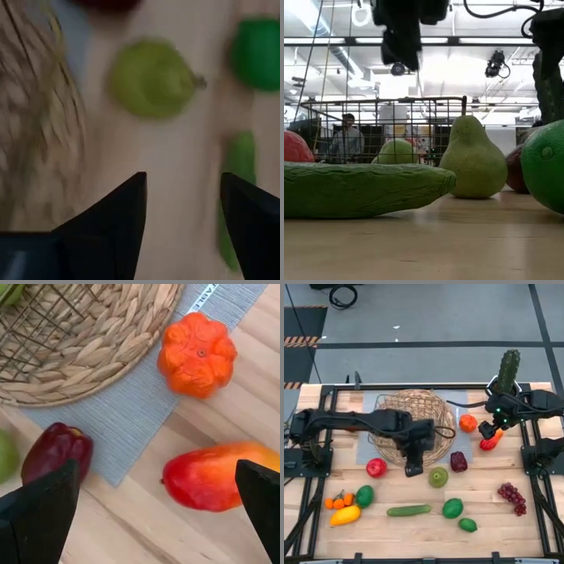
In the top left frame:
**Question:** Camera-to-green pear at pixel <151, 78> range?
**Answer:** 20.6 cm.

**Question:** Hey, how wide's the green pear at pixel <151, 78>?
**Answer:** 7.6 cm.

